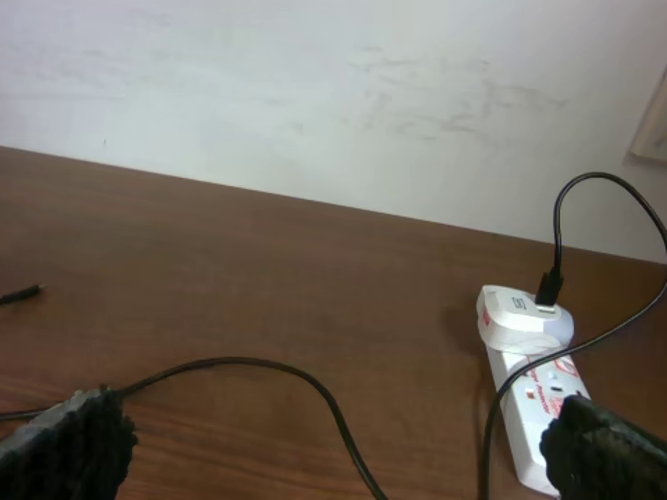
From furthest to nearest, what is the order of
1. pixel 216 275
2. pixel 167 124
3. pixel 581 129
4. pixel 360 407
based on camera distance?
pixel 167 124
pixel 581 129
pixel 216 275
pixel 360 407

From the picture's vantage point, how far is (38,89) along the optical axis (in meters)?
0.606

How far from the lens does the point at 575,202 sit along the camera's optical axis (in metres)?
0.601

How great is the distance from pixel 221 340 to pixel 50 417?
289 millimetres

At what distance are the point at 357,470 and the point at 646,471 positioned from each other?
23.8 centimetres

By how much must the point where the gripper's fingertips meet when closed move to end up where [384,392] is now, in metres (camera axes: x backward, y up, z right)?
(-0.241, -0.072, 0.036)

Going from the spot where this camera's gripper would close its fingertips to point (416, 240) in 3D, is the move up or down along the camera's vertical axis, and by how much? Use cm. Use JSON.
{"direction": "up", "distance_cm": 4.6}

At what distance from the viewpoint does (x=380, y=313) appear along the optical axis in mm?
423

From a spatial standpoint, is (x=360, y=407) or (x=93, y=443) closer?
(x=93, y=443)

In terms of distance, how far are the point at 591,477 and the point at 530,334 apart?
0.945 ft

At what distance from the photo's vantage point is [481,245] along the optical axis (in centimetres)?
59.0

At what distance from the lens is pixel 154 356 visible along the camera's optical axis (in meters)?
0.336

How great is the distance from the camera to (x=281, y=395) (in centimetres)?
32.0

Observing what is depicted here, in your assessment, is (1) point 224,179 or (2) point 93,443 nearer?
(2) point 93,443

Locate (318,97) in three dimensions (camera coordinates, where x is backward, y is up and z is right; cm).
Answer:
(-57.4, 19.4, -1.8)

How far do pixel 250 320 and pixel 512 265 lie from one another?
1.100ft

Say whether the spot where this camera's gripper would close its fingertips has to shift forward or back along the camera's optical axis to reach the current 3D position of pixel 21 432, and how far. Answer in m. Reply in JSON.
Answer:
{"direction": "back", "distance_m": 0.023}

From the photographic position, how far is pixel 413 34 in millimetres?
529

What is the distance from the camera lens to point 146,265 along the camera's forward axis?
1.442ft

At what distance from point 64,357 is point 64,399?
4.0 centimetres

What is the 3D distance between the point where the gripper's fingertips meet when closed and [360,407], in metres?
0.240

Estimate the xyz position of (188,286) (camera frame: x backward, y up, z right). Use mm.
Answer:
(-419, -34, -133)

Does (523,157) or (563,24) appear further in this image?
(523,157)

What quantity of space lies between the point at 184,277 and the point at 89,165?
0.313 m

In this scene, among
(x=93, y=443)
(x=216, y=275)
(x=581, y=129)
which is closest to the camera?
(x=93, y=443)

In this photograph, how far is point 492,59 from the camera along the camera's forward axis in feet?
1.746

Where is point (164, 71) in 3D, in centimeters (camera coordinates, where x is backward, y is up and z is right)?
(-57.9, 22.9, -21.6)
